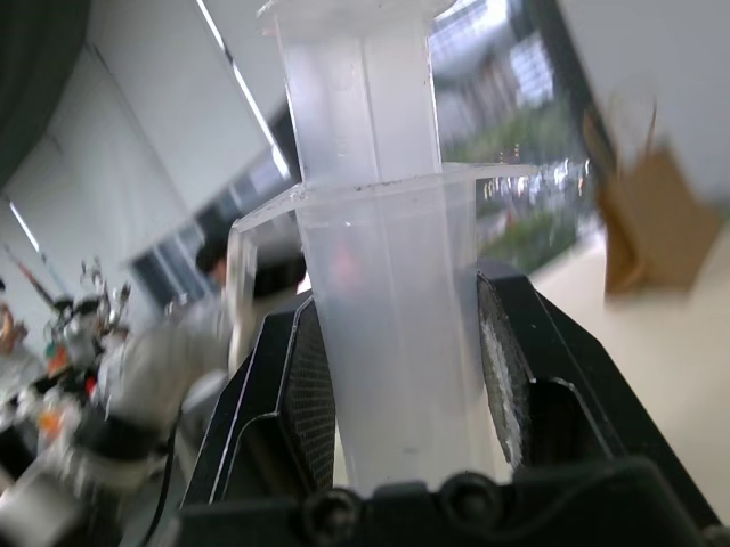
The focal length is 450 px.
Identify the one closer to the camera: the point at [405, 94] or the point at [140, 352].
The point at [405, 94].
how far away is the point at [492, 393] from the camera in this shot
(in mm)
89 millimetres.
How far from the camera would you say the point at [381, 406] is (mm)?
90 millimetres.
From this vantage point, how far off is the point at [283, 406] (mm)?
62 millimetres.
